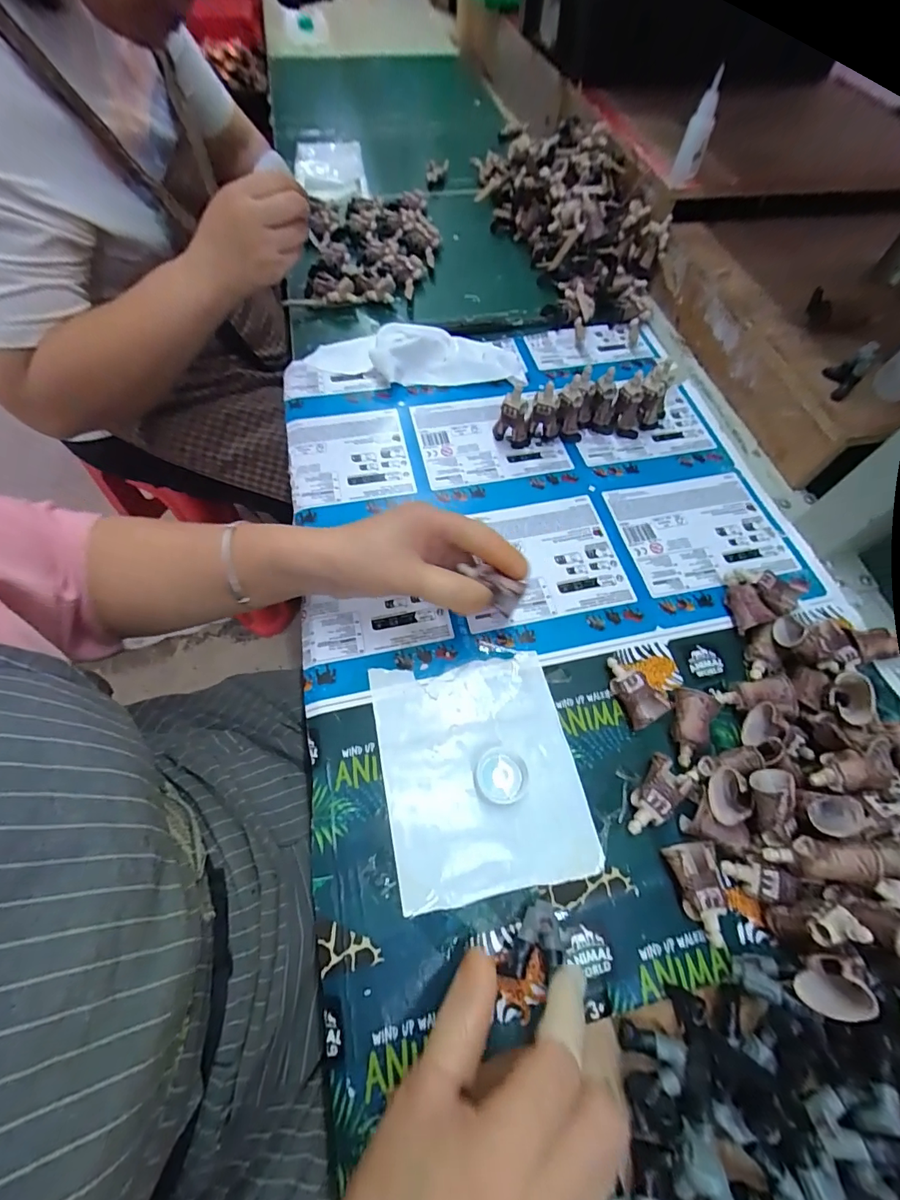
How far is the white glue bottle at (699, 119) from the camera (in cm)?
48.1
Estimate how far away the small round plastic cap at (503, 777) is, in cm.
28.9
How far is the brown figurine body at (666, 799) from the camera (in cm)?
28.6
